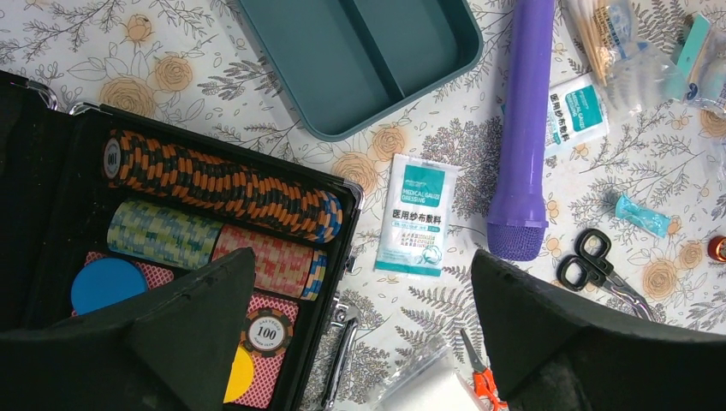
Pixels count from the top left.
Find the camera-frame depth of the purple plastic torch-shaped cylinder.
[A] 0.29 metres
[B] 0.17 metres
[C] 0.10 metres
A
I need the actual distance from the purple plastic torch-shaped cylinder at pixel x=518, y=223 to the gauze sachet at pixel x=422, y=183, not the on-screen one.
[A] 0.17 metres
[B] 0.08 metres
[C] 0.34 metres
B
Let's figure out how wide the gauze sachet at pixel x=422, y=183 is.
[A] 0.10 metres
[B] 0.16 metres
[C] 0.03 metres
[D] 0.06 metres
D
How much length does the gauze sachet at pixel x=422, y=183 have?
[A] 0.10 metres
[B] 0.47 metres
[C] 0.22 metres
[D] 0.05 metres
A
